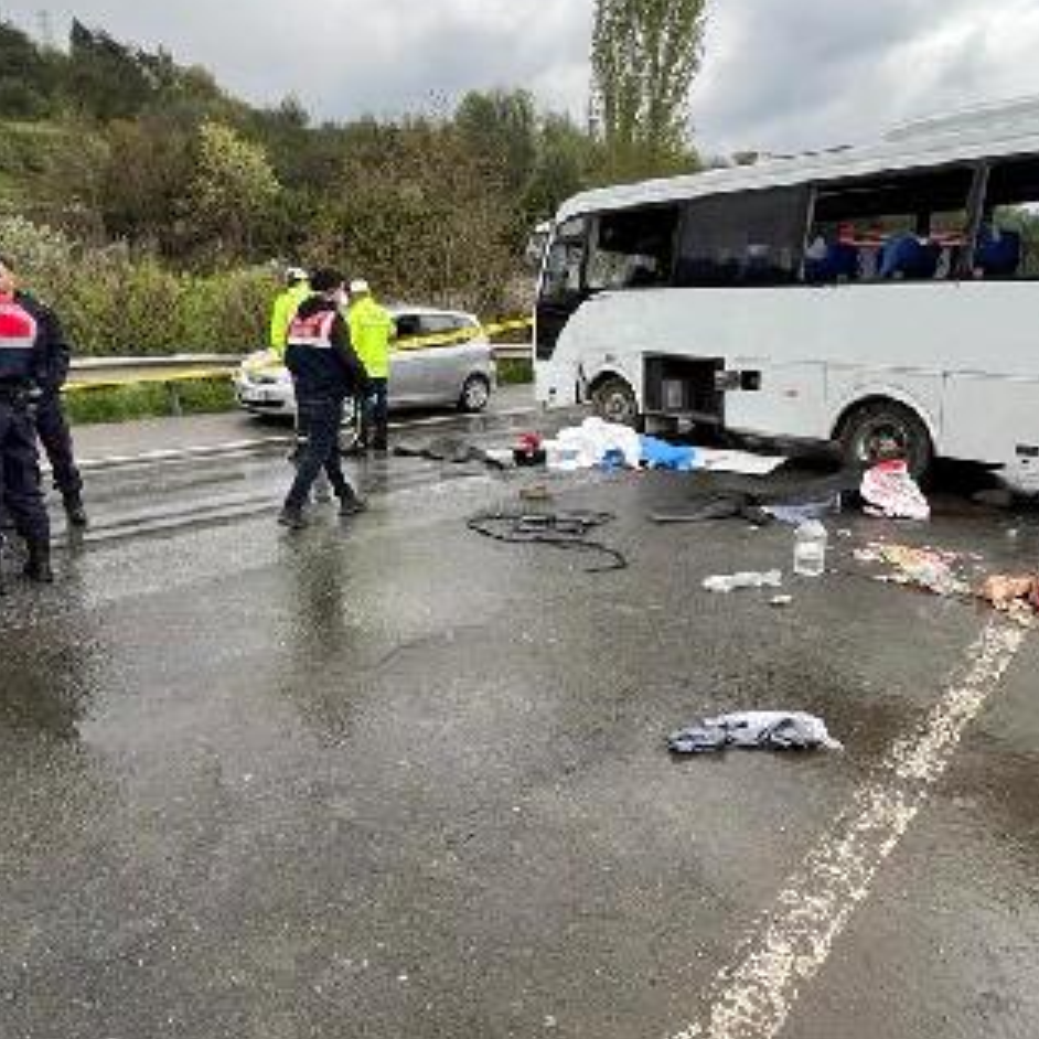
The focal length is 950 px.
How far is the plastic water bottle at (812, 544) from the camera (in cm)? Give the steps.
Opposite edges: (813, 519), (808, 578)
Actual span: about 38.8 cm
Span in pixels = sqrt((813 - 808)^2 + (578 - 519)^2) = 59 px
Distance = focal length * actual span / span in pixels = 950 * 38.8 / 59 = 624.7 cm
